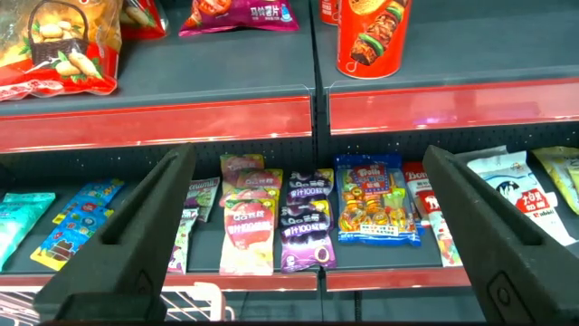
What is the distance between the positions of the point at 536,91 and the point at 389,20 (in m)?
0.151

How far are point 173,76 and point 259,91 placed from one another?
11.5 cm

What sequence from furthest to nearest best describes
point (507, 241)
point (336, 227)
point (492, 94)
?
point (336, 227) → point (492, 94) → point (507, 241)

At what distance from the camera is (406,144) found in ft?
2.399

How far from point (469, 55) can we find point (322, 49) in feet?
0.512

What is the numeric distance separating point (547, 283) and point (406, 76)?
248 mm

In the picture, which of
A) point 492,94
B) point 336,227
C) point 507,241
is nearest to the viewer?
point 507,241

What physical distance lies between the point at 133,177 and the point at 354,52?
28.58 inches

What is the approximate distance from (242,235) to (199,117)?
379 millimetres

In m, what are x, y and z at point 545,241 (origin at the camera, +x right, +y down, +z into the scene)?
(0.070, 0.019, 0.081)

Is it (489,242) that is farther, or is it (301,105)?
(301,105)

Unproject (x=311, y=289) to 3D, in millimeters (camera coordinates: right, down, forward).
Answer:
(45, 241, 600)

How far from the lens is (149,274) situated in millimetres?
86

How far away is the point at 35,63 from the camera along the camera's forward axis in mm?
319

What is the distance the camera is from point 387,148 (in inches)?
28.97

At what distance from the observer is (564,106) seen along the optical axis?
0.885 feet

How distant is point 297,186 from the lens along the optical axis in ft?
2.339

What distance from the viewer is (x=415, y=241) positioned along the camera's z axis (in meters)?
0.588

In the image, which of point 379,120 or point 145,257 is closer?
point 145,257

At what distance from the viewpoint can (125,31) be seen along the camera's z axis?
1.386 feet

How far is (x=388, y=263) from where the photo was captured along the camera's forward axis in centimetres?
58.5

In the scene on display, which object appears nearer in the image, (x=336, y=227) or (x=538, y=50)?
(x=538, y=50)

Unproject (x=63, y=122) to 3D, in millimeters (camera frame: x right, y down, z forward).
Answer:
(-244, -52, 315)
